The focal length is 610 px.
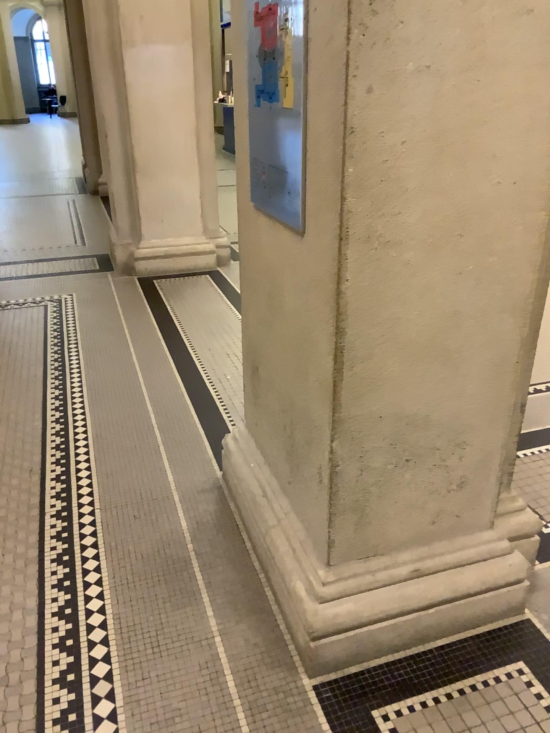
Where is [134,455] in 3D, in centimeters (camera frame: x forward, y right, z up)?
(272, -62, -43)

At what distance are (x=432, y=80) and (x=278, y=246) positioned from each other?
620 millimetres

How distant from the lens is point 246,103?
182cm

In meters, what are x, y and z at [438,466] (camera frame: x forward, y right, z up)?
(1.68, 0.45, -0.30)

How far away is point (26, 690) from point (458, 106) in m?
1.84

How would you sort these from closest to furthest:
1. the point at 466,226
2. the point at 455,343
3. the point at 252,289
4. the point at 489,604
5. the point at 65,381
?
the point at 466,226 → the point at 455,343 → the point at 489,604 → the point at 252,289 → the point at 65,381

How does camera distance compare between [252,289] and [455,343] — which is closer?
[455,343]

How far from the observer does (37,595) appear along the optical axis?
6.44ft

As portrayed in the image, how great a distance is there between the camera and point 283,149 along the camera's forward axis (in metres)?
1.51

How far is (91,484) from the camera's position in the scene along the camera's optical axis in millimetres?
2520

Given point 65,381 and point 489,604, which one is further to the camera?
point 65,381

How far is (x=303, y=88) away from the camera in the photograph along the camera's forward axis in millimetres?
1335

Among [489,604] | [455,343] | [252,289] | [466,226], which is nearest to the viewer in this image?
[466,226]

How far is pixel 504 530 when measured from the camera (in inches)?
76.0

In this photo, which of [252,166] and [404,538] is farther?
[252,166]

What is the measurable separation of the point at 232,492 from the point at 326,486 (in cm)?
86

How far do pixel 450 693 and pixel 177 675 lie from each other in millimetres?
748

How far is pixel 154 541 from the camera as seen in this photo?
7.26ft

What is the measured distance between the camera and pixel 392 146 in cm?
126

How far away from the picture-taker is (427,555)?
177cm

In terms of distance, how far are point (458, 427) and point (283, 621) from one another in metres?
0.81

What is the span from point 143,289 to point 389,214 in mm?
3675

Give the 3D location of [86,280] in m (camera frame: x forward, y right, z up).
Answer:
(4.97, -1.53, 0.63)
